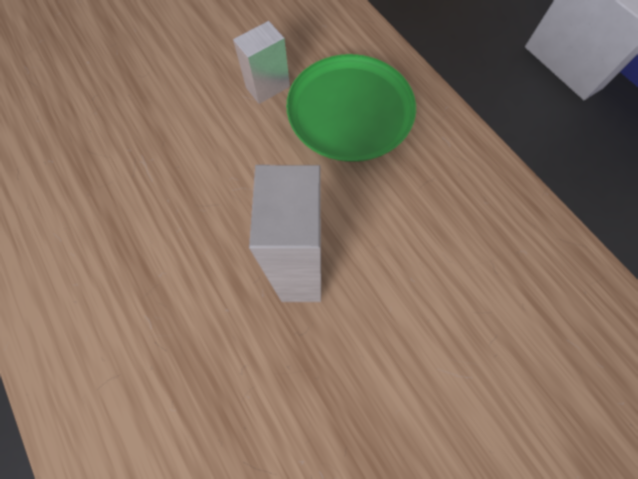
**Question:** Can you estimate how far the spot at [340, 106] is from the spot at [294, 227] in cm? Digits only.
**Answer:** 27.2

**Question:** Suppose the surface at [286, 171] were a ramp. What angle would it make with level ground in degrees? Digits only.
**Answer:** 1

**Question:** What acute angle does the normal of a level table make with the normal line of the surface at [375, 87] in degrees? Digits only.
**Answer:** 0

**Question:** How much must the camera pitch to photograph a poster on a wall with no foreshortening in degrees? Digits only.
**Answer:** 70

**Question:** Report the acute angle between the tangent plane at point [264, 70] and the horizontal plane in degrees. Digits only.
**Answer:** 90

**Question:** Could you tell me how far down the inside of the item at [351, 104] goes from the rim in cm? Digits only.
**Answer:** 1.0

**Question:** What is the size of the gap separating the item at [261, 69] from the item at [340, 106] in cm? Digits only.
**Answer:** 0.6

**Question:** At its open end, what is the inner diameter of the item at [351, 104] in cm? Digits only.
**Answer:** 14.3

